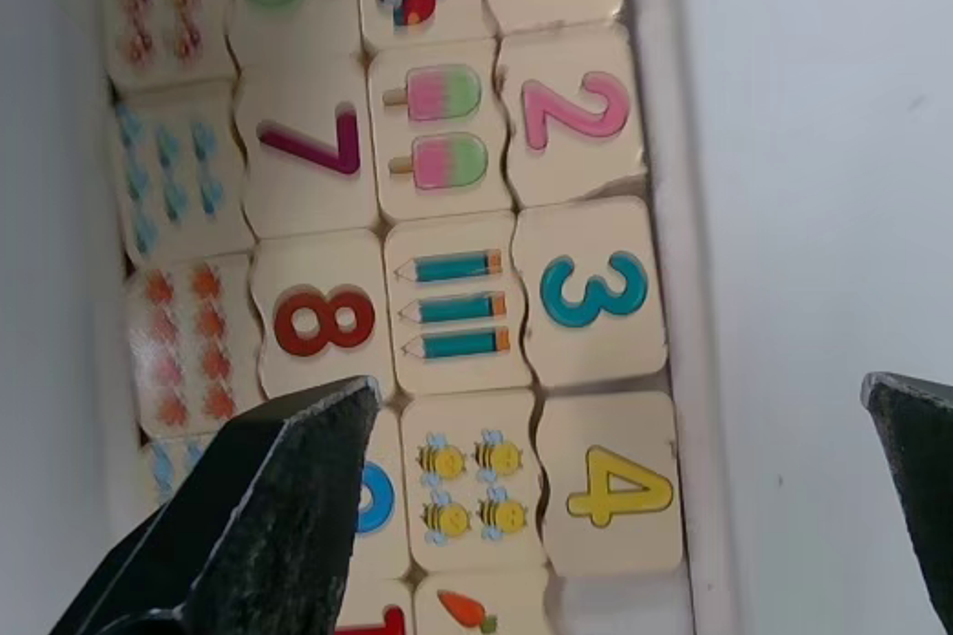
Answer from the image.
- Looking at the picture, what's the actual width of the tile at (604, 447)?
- The real width of the tile at (604, 447) is roughly 2.6 cm.
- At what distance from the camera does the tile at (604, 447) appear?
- From the lens, the tile at (604, 447) is about 14.2 cm away.
